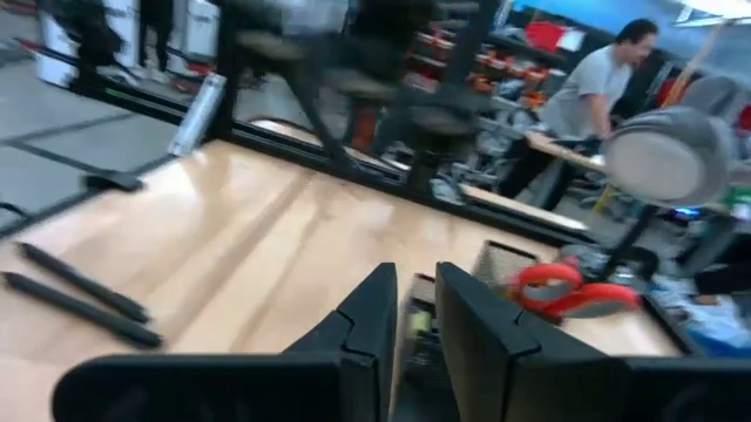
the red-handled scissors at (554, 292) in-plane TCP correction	Right: 10.6 centimetres, down: 8.2 centimetres
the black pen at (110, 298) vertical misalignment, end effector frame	Down: 11.1 centimetres
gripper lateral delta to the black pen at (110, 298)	Left: 22.0 centimetres
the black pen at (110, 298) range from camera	29.5 centimetres
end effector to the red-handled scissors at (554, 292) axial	12.0 centimetres
